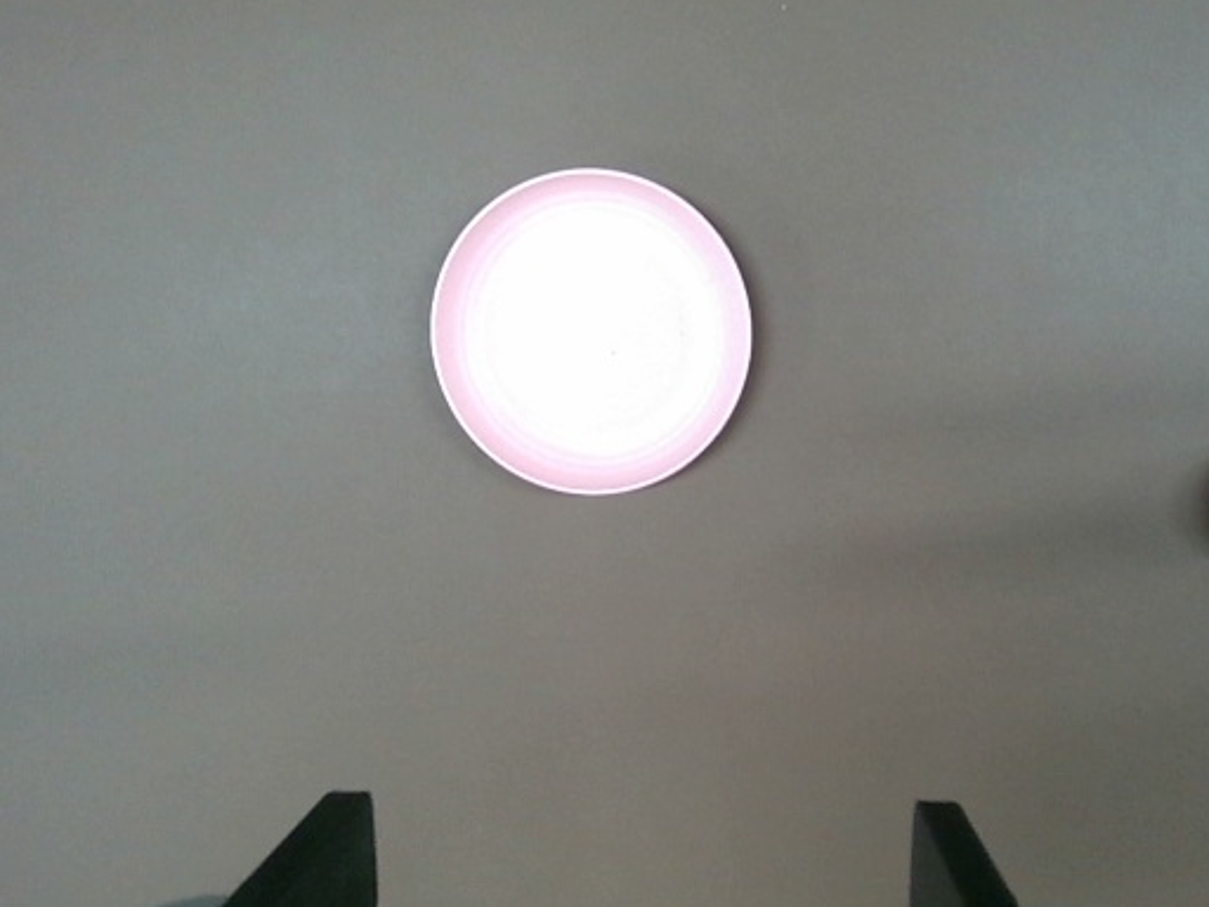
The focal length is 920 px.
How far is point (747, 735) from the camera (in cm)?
63.2
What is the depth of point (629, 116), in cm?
56.4
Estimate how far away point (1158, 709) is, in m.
0.631
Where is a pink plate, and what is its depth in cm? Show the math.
Pixel: (591, 331)
Edge pixels: (590, 168), (590, 494)
Span in the image = 494 − 168 = 326 px
Actual span ≈ 19.8 cm
Depth = focal length × actual span / span in the image = 920 × 19.8 / 326 = 55.9 cm
